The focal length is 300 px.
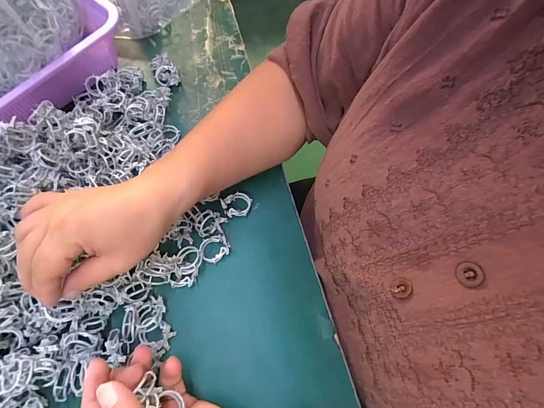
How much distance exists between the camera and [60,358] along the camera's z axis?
0.239m

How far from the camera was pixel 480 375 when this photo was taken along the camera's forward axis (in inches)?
6.31

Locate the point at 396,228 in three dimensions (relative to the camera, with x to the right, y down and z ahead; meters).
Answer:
(0.076, 0.016, 0.201)

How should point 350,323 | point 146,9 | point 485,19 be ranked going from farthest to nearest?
point 146,9, point 350,323, point 485,19

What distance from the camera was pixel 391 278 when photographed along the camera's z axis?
0.671 feet

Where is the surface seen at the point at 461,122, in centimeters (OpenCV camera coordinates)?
(10.1, -4.4, 17.8)

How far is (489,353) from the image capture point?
0.160 metres

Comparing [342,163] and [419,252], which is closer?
[419,252]

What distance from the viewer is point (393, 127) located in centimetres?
20.1

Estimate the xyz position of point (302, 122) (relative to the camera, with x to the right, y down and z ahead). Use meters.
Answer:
(0.029, -0.081, 0.310)

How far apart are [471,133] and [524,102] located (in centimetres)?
2.3

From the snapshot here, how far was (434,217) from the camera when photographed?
186 mm

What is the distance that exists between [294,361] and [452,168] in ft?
0.644

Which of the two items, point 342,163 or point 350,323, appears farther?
point 350,323

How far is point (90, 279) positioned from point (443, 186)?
241 mm

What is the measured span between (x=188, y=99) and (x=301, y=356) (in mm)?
315

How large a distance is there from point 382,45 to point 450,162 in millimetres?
96

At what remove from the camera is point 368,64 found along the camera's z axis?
9.33 inches

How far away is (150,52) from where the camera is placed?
40.4cm

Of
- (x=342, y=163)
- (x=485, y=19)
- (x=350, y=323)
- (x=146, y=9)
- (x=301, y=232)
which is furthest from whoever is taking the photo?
(x=146, y=9)

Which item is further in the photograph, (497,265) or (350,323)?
(350,323)

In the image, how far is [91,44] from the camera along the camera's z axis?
0.323 m
